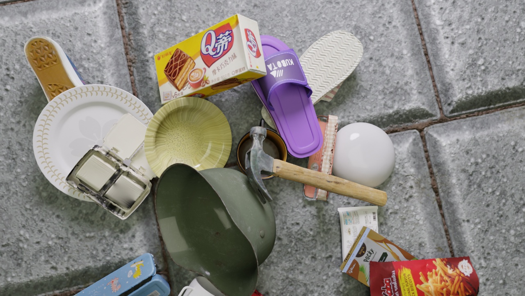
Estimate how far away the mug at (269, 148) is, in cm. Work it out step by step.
Edge pixels: (277, 132), (240, 171)
Physical span ≈ 11.0 cm
Span in pixels = √((277 − 240)² + (171 − 132)²) = 54 px
Focal length ≈ 380 px
Distance from the camera = focal length × physical span / span in pixels = 380 × 11.0 / 54 = 77.4 cm
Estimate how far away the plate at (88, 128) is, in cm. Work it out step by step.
Edge pixels: (123, 89), (53, 185)
Physical span ≈ 24.2 cm
Span in pixels = √((123 − 53)² + (185 − 89)²) = 119 px
Distance from the camera = focal length × physical span / span in pixels = 380 × 24.2 / 119 = 77.3 cm
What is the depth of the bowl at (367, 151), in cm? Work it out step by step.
Edge pixels: (363, 122), (363, 185)
Physical span ≈ 13.5 cm
Span in pixels = 185 − 122 = 63 px
Distance from the camera = focal length × physical span / span in pixels = 380 × 13.5 / 63 = 81.4 cm
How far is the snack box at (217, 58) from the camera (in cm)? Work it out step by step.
Edge pixels: (157, 78), (260, 41)
Physical span ≈ 21.6 cm
Span in pixels = √((260 − 157)² + (78 − 41)²) = 109 px
Distance from the camera = focal length × physical span / span in pixels = 380 × 21.6 / 109 = 75.3 cm
